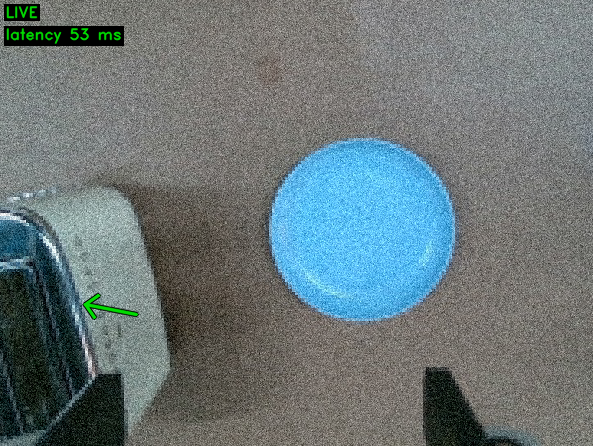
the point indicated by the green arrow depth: 0.413 meters
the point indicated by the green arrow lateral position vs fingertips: Left: 0.174 meters
